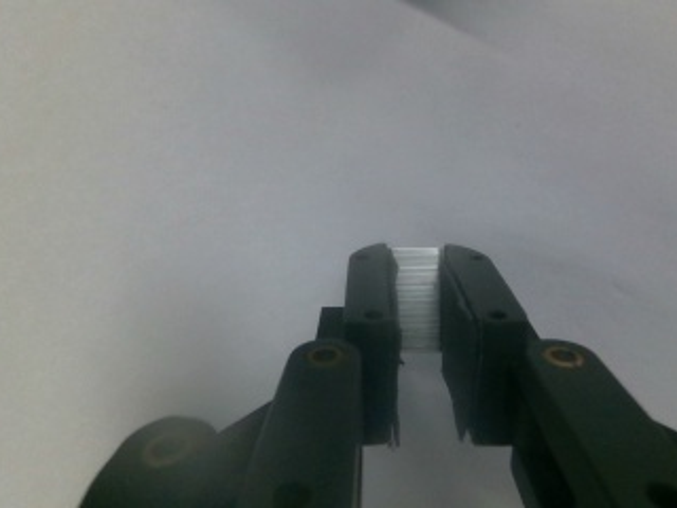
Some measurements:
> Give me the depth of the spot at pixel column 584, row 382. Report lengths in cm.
Approximately 6.0 centimetres
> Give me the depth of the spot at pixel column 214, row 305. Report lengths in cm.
Approximately 13.4 centimetres
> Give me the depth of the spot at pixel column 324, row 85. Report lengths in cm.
Approximately 14.4 centimetres
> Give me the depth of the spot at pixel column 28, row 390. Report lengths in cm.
Approximately 13.9 centimetres
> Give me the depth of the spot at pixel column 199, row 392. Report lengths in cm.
Approximately 12.9 centimetres
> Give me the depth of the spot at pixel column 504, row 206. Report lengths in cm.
Approximately 12.4 centimetres
